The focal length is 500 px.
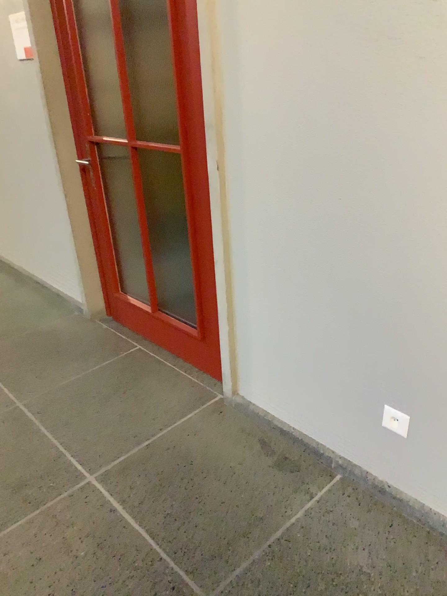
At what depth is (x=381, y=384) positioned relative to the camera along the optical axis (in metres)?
1.59

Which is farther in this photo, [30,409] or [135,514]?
[30,409]

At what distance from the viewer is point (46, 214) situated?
10.4 ft

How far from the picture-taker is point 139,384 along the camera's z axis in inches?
96.7

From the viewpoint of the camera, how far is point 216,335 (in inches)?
89.0

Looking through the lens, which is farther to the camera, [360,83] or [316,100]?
[316,100]

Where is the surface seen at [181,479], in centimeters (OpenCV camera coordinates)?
(-15, 71, 187)

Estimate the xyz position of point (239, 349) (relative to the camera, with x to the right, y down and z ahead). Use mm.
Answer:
(73, 244, 2092)

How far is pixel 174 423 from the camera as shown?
217cm

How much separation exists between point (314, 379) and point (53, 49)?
2.01 metres

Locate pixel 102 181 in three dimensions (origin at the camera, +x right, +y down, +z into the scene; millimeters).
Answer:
(-677, -620, 2793)

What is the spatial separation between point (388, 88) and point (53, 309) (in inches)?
104

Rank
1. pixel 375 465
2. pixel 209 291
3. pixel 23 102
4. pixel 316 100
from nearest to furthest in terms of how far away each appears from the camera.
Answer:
pixel 316 100
pixel 375 465
pixel 209 291
pixel 23 102

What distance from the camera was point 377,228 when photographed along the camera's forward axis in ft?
4.66

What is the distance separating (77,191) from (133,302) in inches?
27.5

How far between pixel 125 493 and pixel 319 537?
0.71 meters

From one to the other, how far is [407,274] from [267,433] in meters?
0.98

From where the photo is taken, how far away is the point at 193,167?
2008 millimetres

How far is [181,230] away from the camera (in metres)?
3.52

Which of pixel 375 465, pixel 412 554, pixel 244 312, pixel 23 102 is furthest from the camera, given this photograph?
pixel 23 102

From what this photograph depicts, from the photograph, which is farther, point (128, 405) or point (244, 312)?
point (128, 405)

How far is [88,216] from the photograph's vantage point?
2.83 meters

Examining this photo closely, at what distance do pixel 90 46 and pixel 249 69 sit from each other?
1.15m
